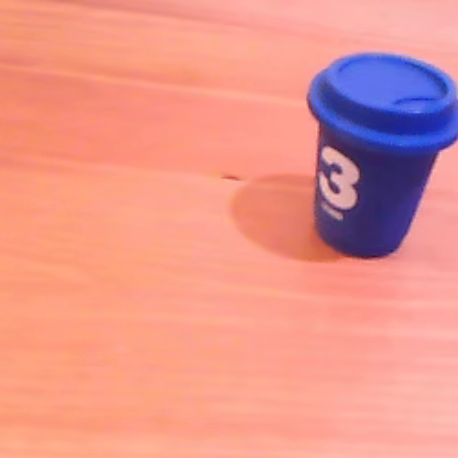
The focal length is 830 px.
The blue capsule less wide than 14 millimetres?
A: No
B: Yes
A: No
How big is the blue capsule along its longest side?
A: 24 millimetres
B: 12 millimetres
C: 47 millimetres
C: 47 millimetres
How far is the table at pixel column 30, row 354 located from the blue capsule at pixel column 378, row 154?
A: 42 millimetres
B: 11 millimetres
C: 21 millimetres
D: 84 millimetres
D: 84 millimetres
